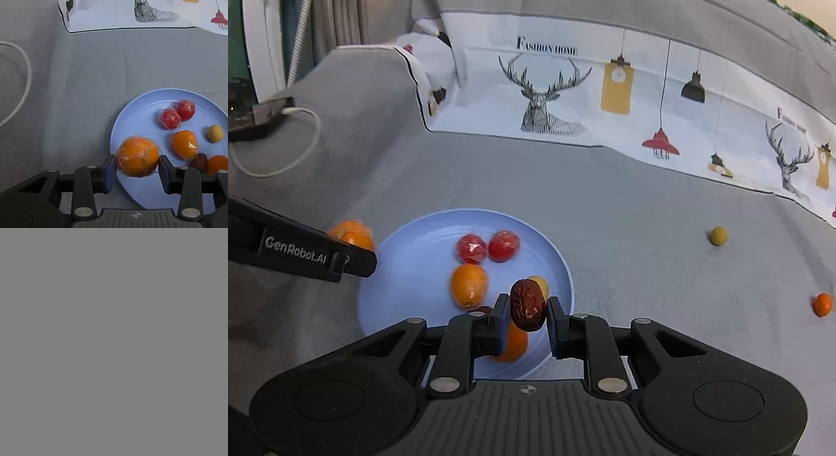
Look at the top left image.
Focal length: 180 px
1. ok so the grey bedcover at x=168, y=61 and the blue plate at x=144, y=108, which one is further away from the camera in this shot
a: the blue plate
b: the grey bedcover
b: the grey bedcover
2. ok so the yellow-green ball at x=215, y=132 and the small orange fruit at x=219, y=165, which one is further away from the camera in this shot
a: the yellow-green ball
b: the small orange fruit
a: the yellow-green ball
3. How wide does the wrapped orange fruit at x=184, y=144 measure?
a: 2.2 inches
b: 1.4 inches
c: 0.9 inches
b: 1.4 inches
